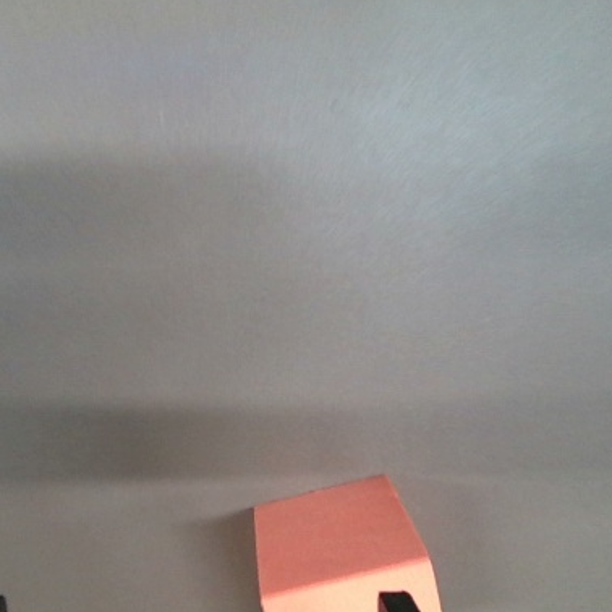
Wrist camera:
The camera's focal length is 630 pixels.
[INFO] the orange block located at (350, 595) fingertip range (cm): 7
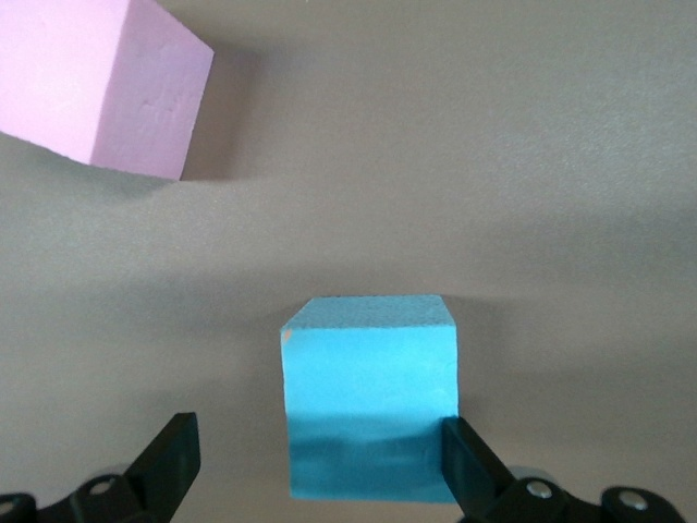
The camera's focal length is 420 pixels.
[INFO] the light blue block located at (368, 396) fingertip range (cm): 3
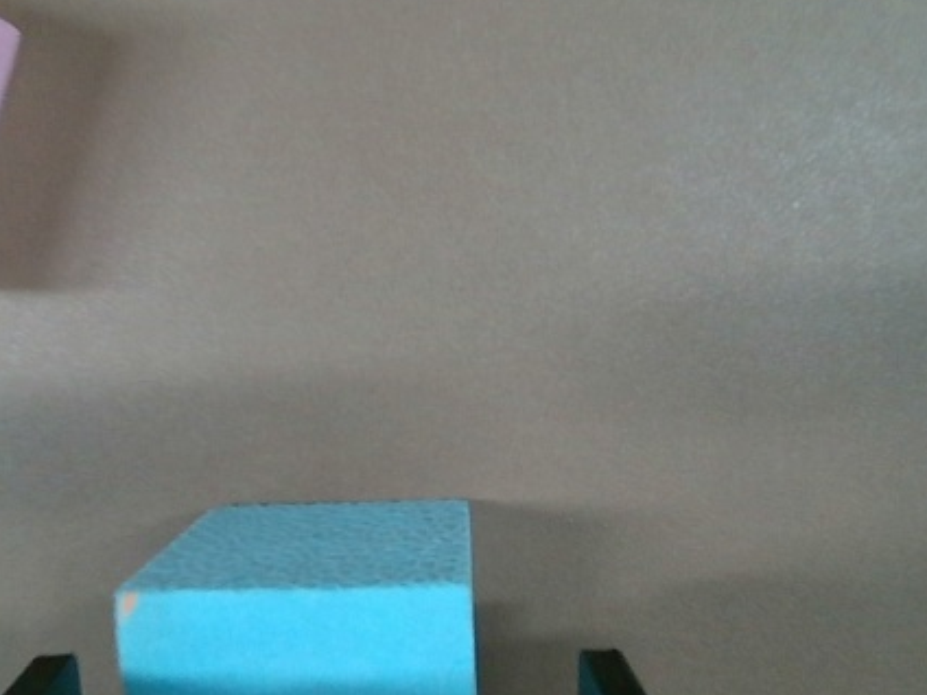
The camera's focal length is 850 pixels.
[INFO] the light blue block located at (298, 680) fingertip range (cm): 4
